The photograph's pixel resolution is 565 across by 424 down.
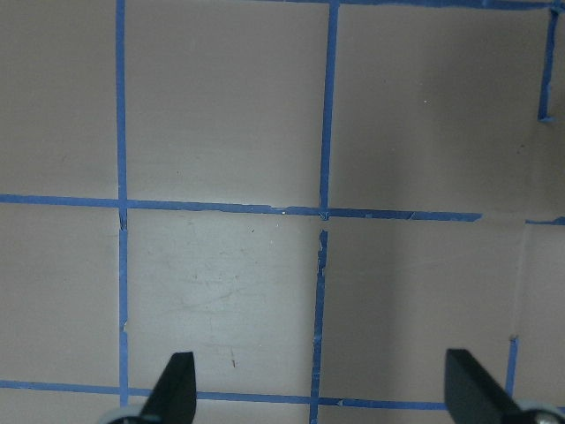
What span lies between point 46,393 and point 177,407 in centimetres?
50.8

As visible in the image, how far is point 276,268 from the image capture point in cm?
49.2

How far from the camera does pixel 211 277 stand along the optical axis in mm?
495

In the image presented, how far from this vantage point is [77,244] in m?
0.49

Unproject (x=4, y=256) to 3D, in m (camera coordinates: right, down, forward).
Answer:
(-0.340, 0.052, 0.496)

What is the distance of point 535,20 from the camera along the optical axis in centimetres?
45.2

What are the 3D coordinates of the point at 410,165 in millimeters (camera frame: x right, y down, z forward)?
(146, -56, 474)

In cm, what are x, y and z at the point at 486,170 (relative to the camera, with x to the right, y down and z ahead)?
(23.4, -4.9, 47.3)

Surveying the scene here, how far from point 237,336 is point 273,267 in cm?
9.8

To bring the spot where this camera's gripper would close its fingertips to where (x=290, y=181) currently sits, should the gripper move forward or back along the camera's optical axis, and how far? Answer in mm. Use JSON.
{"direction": "forward", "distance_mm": 318}

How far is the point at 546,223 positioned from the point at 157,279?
0.47 meters

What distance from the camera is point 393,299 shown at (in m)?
0.49

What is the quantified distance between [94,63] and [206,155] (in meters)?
0.16

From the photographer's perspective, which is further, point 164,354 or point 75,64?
point 164,354

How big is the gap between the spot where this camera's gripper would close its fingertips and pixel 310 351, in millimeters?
362

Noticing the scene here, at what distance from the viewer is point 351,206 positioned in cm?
48.1

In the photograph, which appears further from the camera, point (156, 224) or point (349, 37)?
point (156, 224)

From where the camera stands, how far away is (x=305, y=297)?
496mm

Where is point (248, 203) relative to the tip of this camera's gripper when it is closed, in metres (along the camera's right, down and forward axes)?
(-0.055, -0.069, 0.323)

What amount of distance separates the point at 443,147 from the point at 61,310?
0.50m

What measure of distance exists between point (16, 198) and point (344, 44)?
424 mm

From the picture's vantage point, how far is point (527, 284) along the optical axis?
0.49m

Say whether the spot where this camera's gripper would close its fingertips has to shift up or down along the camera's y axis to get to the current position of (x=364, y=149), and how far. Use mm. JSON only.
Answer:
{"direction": "up", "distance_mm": 131}

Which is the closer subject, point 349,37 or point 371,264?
point 349,37

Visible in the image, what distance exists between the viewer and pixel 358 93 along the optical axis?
46.5 cm
